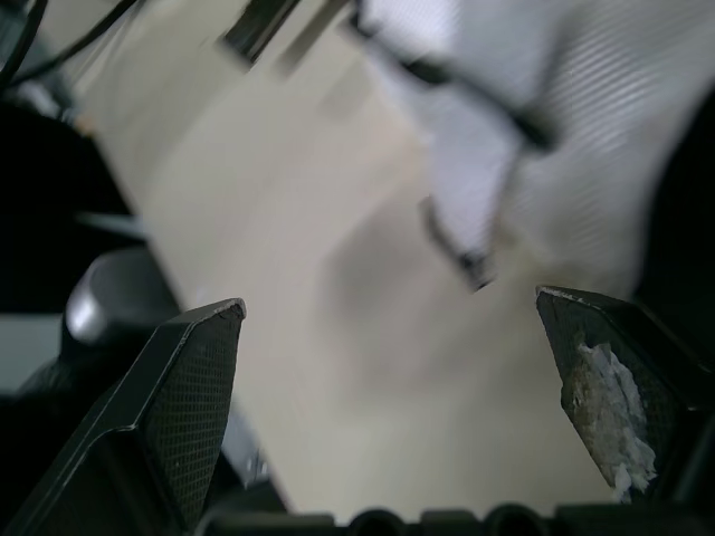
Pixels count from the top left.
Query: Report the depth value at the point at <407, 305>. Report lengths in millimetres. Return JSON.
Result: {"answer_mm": 135}
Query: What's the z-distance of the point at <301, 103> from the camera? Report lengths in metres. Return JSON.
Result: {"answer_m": 0.177}
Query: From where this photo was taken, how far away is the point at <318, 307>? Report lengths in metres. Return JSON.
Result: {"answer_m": 0.151}
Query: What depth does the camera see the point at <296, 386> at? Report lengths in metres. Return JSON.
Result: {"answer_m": 0.147}
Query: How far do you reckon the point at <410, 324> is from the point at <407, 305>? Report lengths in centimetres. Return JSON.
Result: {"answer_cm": 0.6}
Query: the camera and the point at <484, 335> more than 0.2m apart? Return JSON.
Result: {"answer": false}
